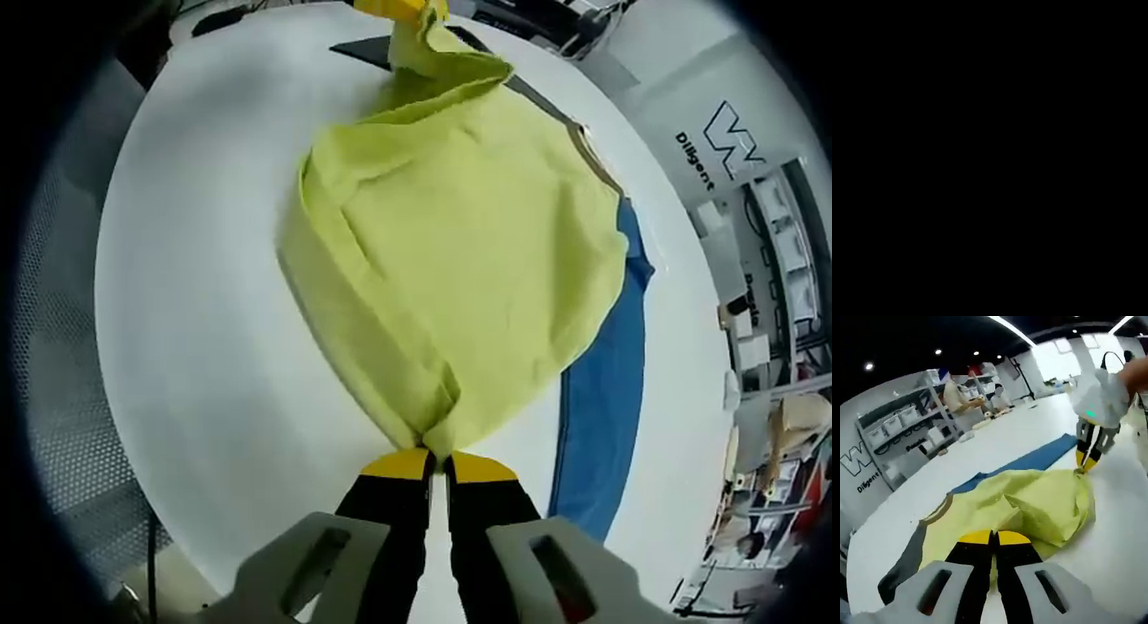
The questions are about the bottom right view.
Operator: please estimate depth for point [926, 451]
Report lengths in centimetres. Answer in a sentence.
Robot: The camera sees point [926, 451] at a depth of 202.3 centimetres.
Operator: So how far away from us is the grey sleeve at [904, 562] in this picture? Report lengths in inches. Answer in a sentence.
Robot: The grey sleeve at [904, 562] appears at a camera distance of 8.2 inches.
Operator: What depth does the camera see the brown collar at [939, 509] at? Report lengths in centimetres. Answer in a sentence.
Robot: In camera coordinates, the brown collar at [939, 509] has a depth of 35.4 centimetres.
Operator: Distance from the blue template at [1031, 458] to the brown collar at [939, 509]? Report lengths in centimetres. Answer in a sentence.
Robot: Going straight from the brown collar at [939, 509] to the blue template at [1031, 458] covers 30.4 centimetres.
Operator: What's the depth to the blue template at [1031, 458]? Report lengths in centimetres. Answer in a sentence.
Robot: Measured from the camera, the blue template at [1031, 458] is 38.8 centimetres away.
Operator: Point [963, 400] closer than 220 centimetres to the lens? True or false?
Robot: true
